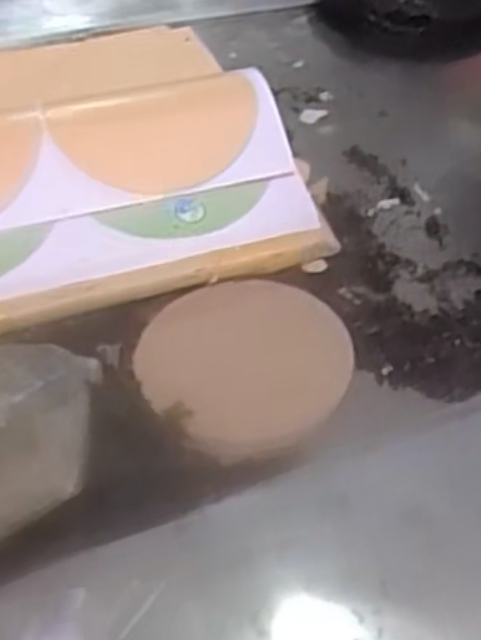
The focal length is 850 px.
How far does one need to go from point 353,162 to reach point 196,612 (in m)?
0.416

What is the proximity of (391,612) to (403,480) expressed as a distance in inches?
3.28

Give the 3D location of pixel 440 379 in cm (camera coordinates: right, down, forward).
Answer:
(13.1, 3.9, 54.7)

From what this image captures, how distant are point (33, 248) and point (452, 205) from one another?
0.324 metres

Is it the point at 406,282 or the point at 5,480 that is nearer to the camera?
the point at 5,480

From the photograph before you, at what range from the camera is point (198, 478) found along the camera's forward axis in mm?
498

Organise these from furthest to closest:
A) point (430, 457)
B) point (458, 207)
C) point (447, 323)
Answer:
1. point (458, 207)
2. point (447, 323)
3. point (430, 457)

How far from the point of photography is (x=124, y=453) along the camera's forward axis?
19.60 inches

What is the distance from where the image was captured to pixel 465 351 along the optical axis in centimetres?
56.0

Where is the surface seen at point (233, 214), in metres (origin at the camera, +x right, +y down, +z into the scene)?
(-0.004, -0.075, 0.610)

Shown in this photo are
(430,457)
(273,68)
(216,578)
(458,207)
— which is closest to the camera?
(216,578)

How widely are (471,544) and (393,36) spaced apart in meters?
0.584

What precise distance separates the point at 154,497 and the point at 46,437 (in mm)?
71

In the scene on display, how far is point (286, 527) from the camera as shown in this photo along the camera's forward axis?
481 millimetres

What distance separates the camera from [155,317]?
0.587 meters

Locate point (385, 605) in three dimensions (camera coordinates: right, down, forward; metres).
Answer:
(0.076, 0.149, 0.444)

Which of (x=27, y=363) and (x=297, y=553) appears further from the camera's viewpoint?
(x=27, y=363)

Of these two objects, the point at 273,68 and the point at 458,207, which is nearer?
the point at 458,207

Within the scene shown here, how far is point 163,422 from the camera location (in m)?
0.517

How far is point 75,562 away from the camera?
45.8 centimetres

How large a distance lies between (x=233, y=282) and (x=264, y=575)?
0.216 meters

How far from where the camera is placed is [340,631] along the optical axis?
1.425ft

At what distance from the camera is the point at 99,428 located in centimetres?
50.5
